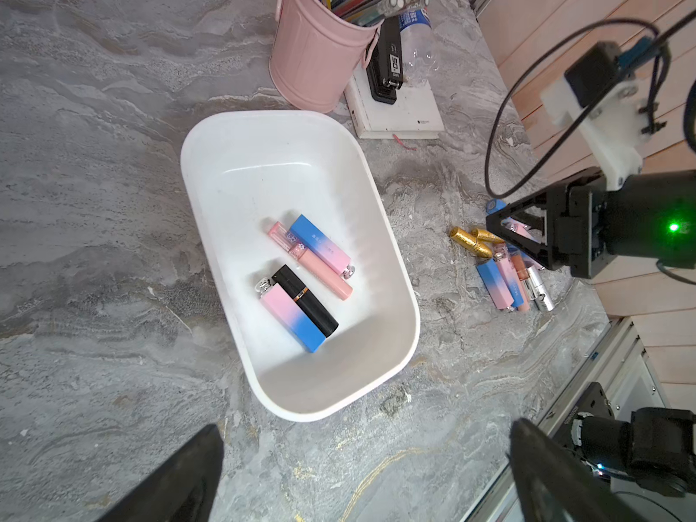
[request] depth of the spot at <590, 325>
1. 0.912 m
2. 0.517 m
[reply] 2.
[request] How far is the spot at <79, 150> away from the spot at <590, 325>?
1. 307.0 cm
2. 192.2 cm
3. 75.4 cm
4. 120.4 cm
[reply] 3.
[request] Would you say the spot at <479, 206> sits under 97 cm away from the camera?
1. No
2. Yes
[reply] 2.
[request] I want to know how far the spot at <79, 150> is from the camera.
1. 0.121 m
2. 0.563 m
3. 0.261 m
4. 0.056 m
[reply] 3.
